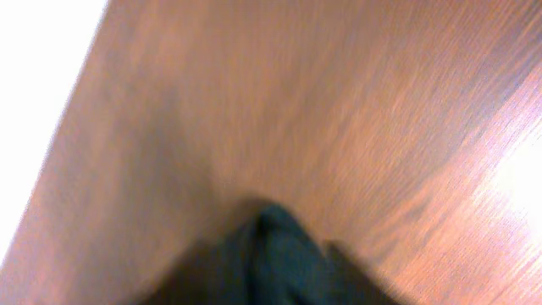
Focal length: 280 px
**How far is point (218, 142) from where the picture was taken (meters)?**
It's roughly 0.280 m from the lens.

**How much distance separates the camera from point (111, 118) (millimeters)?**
Somewhere near 332 mm.

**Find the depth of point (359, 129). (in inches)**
Somewhere near 9.1 in.

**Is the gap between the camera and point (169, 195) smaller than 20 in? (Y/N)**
Y

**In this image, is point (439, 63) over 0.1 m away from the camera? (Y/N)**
Y

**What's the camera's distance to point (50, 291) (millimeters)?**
379 mm, roughly.

